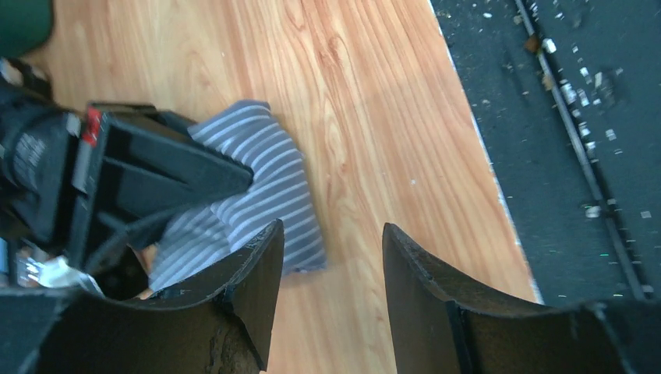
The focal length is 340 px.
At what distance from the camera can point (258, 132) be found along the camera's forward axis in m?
0.193

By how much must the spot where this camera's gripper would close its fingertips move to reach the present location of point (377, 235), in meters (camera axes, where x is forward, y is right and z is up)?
(0.038, 0.024, -0.008)

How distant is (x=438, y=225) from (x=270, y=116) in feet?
0.379

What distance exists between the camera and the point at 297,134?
0.211 metres

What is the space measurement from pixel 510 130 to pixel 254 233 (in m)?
0.148

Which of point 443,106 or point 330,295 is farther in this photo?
point 330,295

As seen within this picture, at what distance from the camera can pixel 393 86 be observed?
183 millimetres

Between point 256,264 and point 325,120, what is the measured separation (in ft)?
0.410

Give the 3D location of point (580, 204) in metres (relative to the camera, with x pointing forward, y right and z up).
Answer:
(0.162, 0.118, -0.007)

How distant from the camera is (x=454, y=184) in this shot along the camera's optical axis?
0.556 ft

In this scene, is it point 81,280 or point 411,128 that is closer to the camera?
point 411,128

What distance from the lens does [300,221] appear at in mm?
191

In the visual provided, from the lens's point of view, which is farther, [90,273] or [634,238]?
[90,273]

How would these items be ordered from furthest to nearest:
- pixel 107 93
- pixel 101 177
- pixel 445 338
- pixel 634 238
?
pixel 107 93 → pixel 101 177 → pixel 634 238 → pixel 445 338

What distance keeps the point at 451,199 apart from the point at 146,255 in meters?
0.240

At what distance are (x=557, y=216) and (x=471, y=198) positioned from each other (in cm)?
4.4

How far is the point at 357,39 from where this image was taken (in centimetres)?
19.2

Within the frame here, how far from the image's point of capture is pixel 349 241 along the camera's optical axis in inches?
7.69

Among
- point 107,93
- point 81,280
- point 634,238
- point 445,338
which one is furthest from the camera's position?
point 107,93

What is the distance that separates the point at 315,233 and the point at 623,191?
0.474 ft

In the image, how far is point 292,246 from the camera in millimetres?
185

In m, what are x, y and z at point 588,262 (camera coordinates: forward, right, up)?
(0.159, 0.121, -0.034)

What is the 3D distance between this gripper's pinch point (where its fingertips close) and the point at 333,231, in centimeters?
5.1

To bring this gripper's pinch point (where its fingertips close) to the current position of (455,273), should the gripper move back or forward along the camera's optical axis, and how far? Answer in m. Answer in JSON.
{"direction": "back", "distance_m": 0.057}

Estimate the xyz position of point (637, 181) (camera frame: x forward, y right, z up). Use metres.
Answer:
(0.138, 0.124, 0.003)

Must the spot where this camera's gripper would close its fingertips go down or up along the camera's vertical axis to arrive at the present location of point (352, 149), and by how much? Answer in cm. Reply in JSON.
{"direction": "up", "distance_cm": 4.1}

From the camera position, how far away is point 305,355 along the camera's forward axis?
8.21 inches
